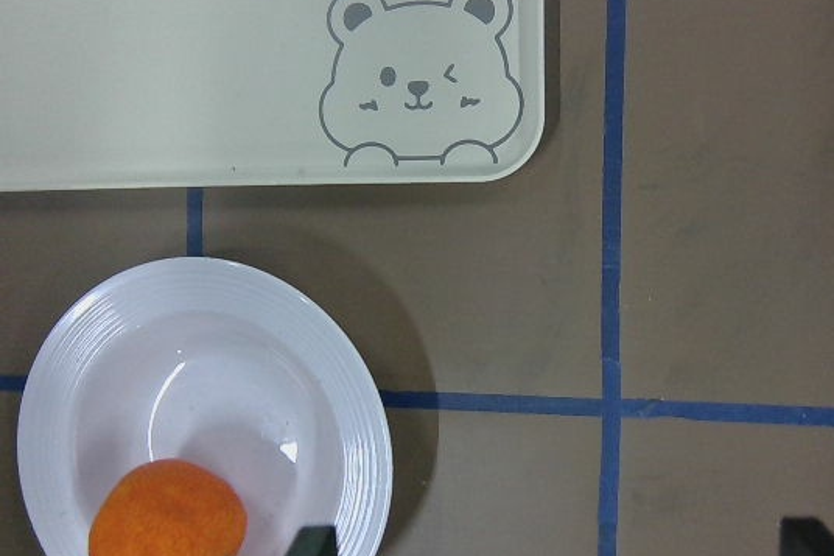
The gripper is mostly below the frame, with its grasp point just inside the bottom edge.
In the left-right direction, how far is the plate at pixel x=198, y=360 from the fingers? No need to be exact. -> 19 cm to the left
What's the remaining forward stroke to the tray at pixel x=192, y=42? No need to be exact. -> Approx. 28 cm
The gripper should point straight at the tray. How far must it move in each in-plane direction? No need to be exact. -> 19 cm to the left, then 16 cm up
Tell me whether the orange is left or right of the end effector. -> Left
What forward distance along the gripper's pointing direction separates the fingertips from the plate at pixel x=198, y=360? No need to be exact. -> Approx. 26 cm
